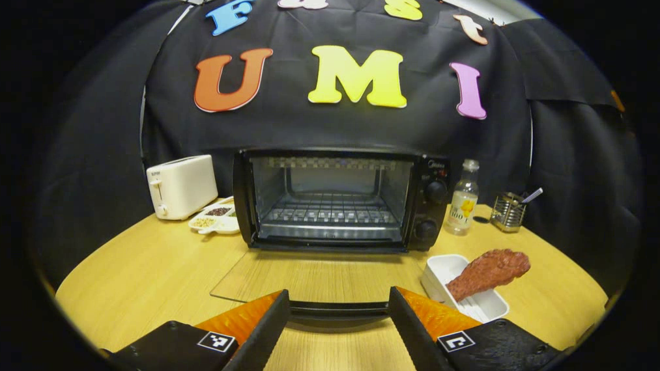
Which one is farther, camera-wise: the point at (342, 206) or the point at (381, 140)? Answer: point at (381, 140)
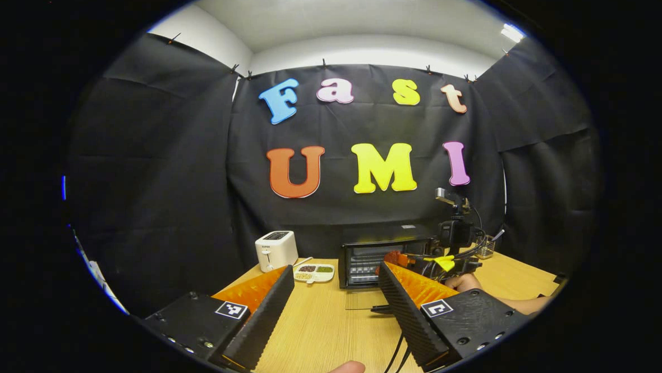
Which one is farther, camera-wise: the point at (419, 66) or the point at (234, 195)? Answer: point at (419, 66)
